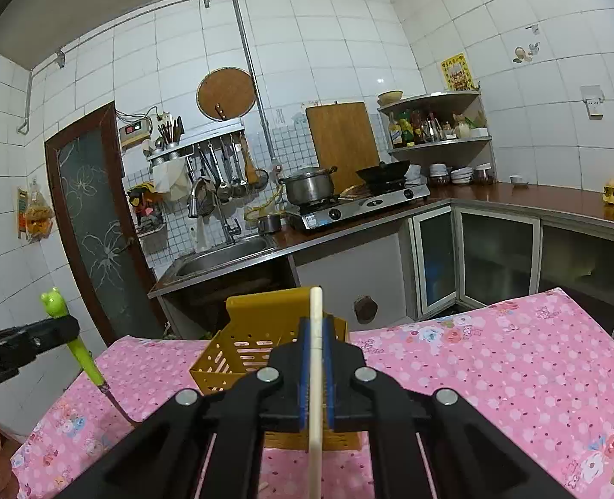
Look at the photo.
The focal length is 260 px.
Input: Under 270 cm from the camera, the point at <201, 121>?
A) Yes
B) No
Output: A
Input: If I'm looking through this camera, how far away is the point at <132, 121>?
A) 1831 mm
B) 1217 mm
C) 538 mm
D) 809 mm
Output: B
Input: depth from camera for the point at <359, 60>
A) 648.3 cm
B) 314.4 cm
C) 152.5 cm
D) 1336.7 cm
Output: C
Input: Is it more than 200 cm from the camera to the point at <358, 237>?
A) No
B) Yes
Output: A
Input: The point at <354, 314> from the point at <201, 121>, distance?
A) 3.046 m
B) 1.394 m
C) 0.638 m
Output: B
